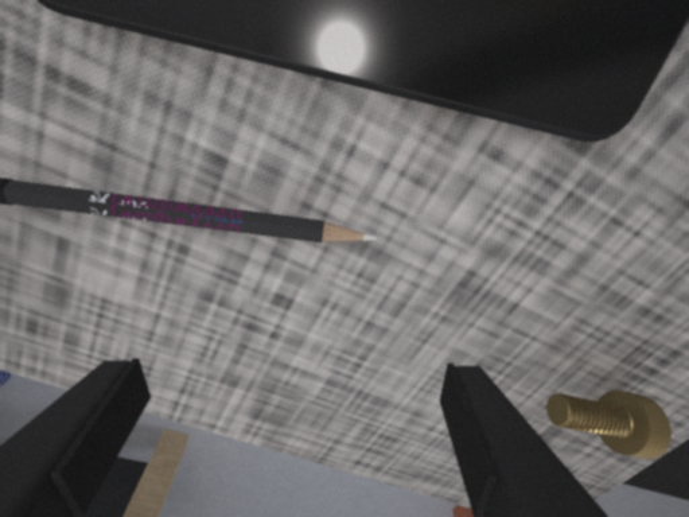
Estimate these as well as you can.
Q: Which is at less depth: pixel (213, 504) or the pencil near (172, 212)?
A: the pencil near (172, 212)
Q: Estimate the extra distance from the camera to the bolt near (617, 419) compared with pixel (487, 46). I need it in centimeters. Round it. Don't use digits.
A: five centimetres
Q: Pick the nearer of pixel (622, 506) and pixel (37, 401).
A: pixel (37, 401)
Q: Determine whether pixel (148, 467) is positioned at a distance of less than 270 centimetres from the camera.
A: yes
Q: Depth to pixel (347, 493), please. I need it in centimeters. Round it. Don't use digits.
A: one hundred eighty-two centimetres
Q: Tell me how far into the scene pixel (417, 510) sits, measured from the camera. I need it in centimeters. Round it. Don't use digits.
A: one hundred ninety-one centimetres
